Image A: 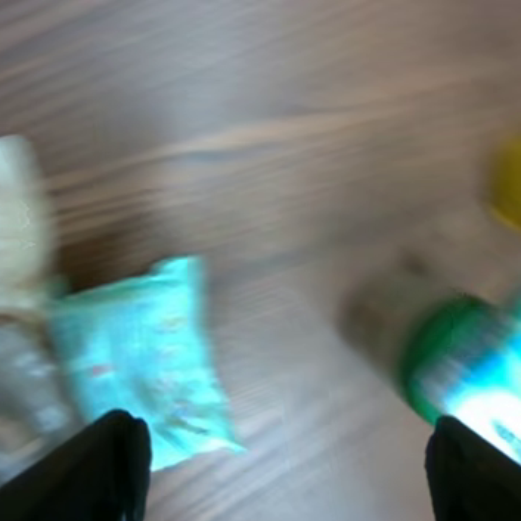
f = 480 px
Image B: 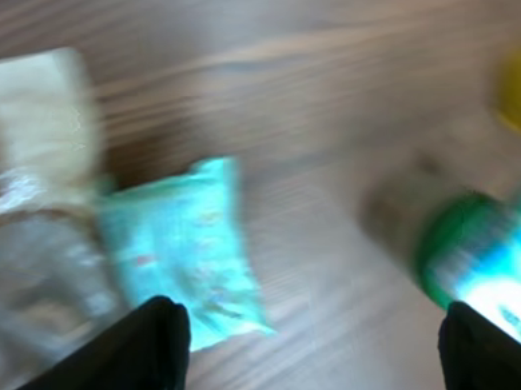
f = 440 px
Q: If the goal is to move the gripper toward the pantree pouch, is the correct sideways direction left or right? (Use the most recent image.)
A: left
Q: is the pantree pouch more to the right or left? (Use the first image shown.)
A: left
